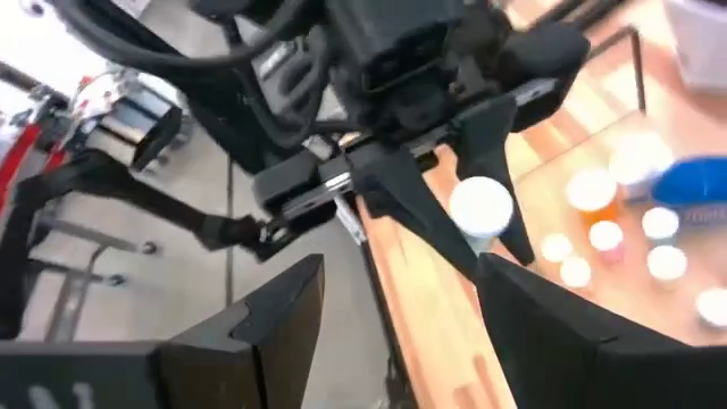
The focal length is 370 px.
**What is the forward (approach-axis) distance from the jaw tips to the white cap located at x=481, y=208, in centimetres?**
Approx. 5.1 centimetres

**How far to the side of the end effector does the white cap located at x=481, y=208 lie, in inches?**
Right 1.5 inches

